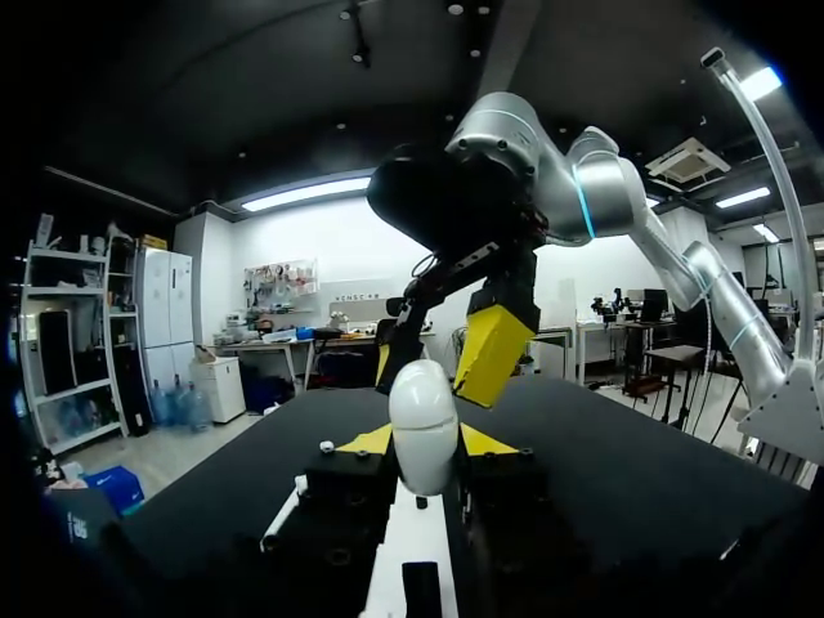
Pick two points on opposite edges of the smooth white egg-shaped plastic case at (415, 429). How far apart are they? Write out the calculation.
Actual span ≈ 2.6 cm
Edges: (391, 433), (459, 422)
Apparent span = √((459 - 391)² + (433 - 422)²) = 69 px
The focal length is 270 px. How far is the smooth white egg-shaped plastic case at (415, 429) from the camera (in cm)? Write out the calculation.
Distance from the camera = focal length × actual span / apparent span = 270 × 2.6 / 69 = 10.2 cm
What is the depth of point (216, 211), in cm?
264.3
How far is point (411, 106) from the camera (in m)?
2.300
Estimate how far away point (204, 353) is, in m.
1.927
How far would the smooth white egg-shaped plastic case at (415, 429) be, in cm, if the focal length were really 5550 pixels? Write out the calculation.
Distance from the camera = focal length × actual span / apparent span = 5550 × 2.6 / 69 = 209.1 cm
